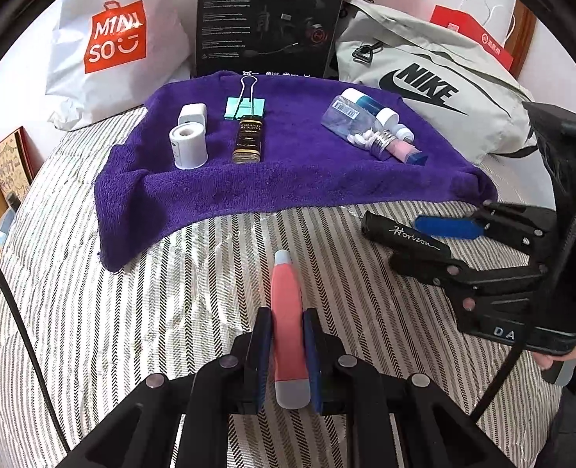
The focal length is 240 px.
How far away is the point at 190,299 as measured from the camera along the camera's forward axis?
0.410 ft

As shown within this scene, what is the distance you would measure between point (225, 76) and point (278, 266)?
261mm

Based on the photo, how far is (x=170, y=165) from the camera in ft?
0.589

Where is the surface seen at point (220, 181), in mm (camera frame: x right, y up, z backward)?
(-41, 32, -140)

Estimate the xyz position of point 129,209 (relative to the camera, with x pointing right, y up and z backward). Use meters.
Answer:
(-0.090, 0.016, -0.116)

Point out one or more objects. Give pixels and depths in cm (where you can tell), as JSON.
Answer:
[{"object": "white roll", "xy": [188, 145], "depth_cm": 16.5}, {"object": "teal binder clip", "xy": [246, 106], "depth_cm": 23.5}, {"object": "white charger", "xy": [192, 114], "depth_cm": 19.2}, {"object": "coral-pink tube", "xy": [287, 296], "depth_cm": 12.1}, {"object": "purple towel", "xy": [290, 183], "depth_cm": 15.3}, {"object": "white Miniso bag", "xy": [110, 50]}]

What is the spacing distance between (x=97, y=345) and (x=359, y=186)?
20.6cm

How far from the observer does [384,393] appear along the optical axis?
0.057 metres

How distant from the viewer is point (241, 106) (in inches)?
9.25

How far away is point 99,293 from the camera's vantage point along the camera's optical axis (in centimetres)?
11.5

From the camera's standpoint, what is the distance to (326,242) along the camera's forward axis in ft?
0.531

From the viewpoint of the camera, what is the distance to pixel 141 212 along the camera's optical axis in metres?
0.127

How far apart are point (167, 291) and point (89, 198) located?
13.4cm

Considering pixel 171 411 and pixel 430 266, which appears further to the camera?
pixel 430 266

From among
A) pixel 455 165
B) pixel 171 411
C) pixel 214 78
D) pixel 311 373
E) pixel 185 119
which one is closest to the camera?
pixel 171 411

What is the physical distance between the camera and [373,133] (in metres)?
0.217

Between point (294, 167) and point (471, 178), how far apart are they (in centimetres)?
19.4

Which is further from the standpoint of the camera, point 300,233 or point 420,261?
point 300,233
